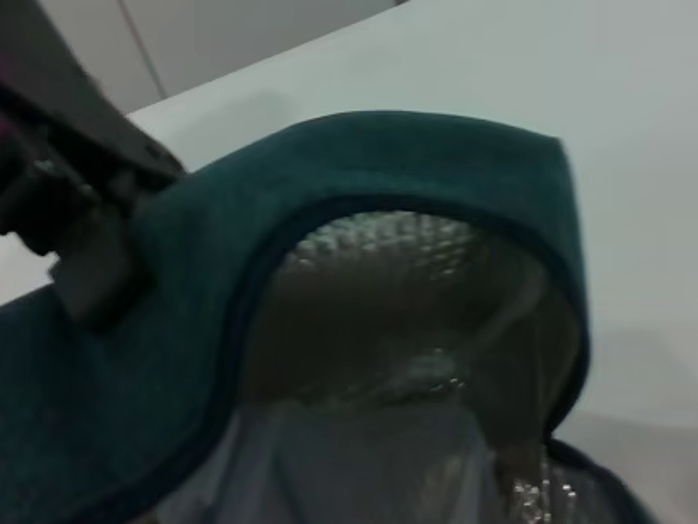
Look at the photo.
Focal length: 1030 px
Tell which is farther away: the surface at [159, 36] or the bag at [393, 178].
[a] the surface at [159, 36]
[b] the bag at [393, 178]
a
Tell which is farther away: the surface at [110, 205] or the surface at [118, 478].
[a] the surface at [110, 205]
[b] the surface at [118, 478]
a
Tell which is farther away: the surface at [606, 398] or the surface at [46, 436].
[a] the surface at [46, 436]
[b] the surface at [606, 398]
b
